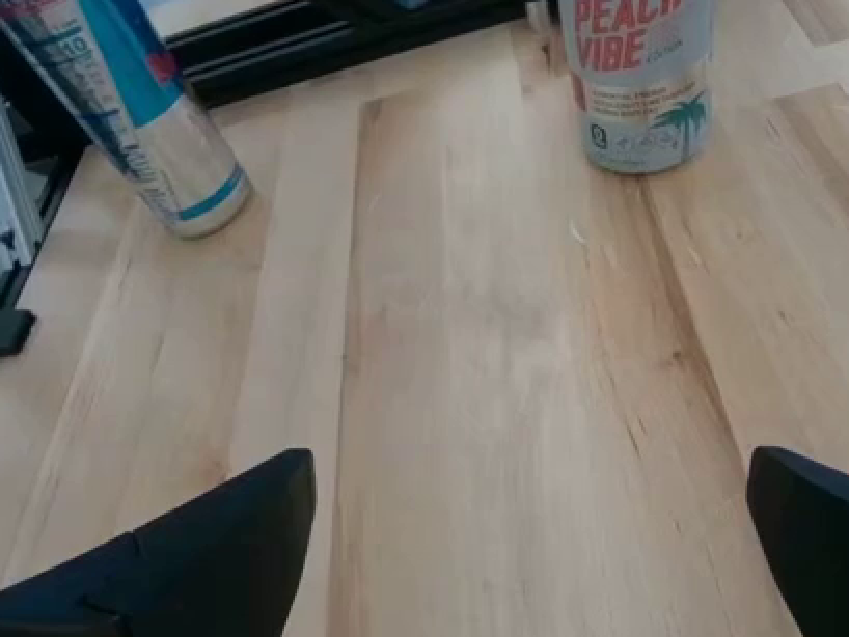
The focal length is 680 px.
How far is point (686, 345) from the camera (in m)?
0.241
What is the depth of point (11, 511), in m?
0.277
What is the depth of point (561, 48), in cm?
36.7
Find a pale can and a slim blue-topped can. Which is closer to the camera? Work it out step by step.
Pale can: at (636, 21), depth: about 23.6 cm
Slim blue-topped can: at (77, 28), depth: about 26.6 cm
Depths: 23.6 < 26.6
Closer: pale can
